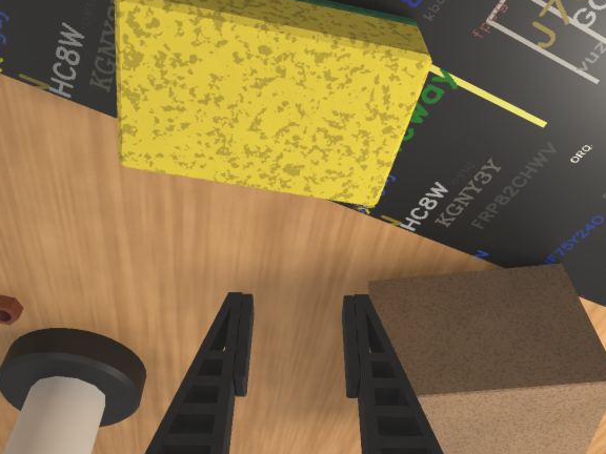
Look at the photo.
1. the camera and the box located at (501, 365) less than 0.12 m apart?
no
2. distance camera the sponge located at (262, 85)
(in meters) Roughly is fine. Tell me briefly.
0.18 m.
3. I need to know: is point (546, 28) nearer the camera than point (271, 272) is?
yes
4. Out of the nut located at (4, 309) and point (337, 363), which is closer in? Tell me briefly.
I'd say the nut located at (4, 309).
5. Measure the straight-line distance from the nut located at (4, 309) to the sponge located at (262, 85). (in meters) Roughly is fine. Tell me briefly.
Around 0.22 m.
